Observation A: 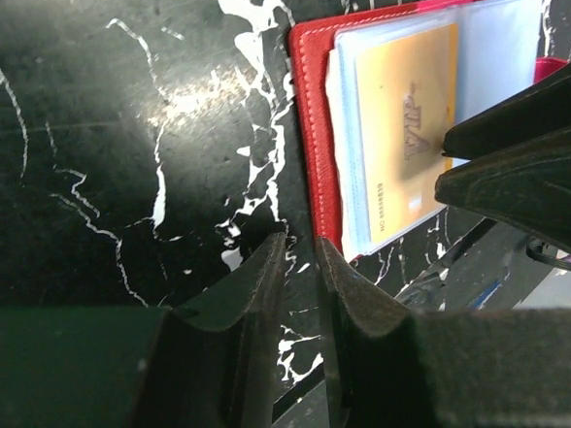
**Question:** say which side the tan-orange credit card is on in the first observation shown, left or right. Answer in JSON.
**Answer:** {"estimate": "right"}

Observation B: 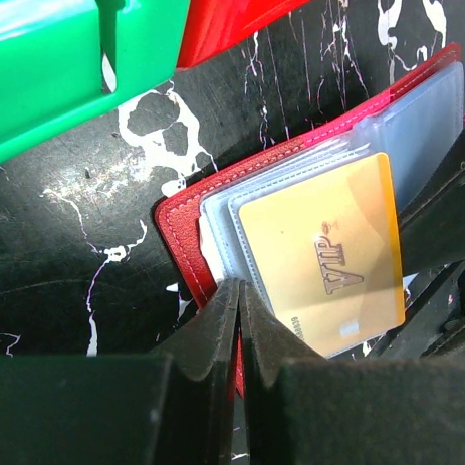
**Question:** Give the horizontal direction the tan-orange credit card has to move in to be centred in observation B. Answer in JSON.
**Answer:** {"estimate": "left"}

